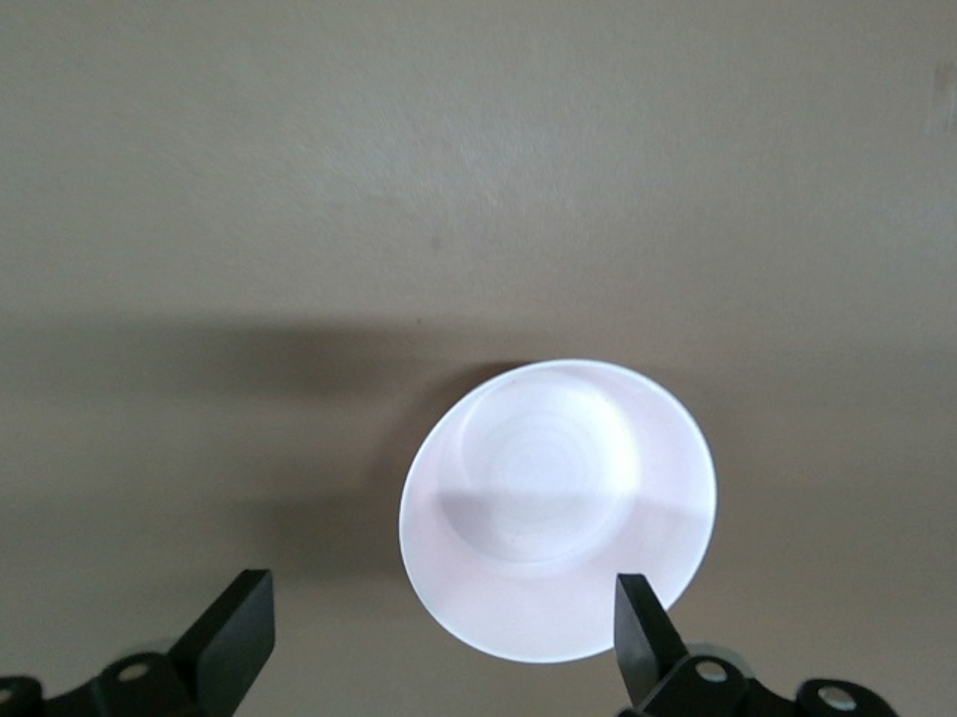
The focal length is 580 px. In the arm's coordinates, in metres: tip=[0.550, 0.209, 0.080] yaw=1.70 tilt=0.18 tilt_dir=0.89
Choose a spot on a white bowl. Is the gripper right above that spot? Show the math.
White bowl: pixel (562, 478)
Spot straight below the gripper: (434, 478)
Offset right in the picture ≈ 0.056 m
Offset up in the picture ≈ -0.008 m
Picture right, in the arm's axes = (cos(yaw), sin(yaw)) = (cos(1.70), sin(1.70)) = (-0.129, 0.992)
Picture up, in the arm's axes = (-sin(yaw), cos(yaw)) = (-0.992, -0.129)
Move = offset right × picture right + offset up × picture up = 0.056 × (-0.129, 0.992) + (-0.008) × (-0.992, -0.129) = (0.001, 0.057) m
Target = tip + move = (0.550, 0.209) + (0.001, 0.057) = (0.551, 0.266) m
Length of the move = √(0.001² + 0.057²) = 0.057 m
Lined up (within 0.02 m)? 0.057 ≥ 0.02, so no
